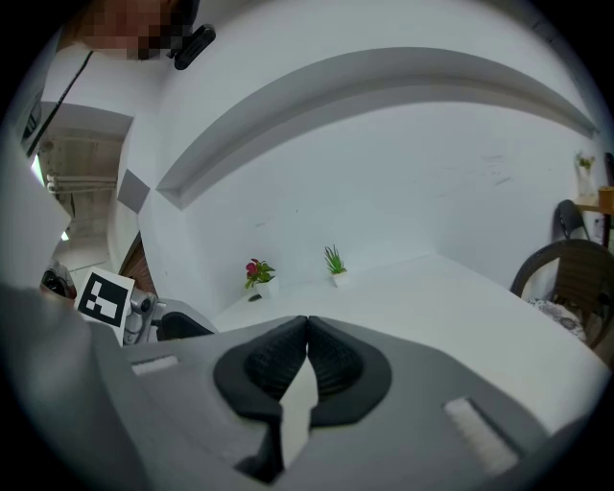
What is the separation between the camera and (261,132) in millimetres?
528

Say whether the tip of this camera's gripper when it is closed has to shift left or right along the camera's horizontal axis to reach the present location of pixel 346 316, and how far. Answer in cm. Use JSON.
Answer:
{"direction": "right", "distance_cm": 9.2}

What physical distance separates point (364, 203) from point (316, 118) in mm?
388

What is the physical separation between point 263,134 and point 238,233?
1.515ft

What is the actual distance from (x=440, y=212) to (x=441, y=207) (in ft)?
0.058

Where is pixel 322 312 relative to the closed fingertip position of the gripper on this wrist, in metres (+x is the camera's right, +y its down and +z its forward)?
(0.042, 0.119, 0.238)

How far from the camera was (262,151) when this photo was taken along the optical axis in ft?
1.779

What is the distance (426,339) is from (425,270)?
0.252 metres

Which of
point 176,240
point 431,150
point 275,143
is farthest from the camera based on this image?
point 176,240

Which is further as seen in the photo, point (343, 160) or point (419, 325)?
point (343, 160)

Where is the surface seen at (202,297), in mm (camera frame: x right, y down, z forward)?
(-689, 350, 789)

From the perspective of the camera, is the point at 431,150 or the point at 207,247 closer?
the point at 431,150

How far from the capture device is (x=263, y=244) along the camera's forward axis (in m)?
0.610

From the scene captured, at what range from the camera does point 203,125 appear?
0.421 meters

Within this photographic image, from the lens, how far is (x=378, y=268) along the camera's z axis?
0.488 m

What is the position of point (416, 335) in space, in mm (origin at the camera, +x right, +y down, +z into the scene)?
(176, 148, 180)

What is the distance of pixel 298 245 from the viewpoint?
567mm

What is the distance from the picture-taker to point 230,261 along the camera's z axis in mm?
686

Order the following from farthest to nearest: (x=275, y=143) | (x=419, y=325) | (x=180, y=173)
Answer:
(x=180, y=173) > (x=275, y=143) > (x=419, y=325)

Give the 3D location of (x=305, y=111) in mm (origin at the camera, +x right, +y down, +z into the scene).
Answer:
(-13, -536, 464)

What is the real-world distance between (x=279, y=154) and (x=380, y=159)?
38.4 cm

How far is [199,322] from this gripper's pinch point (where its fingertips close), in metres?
0.184

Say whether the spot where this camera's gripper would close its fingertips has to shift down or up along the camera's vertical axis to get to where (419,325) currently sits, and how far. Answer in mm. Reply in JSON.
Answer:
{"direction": "down", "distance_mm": 88}

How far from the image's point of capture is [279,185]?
547mm

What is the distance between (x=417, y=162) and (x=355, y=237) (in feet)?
1.165

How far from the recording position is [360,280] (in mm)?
445

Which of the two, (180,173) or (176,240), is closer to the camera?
(180,173)
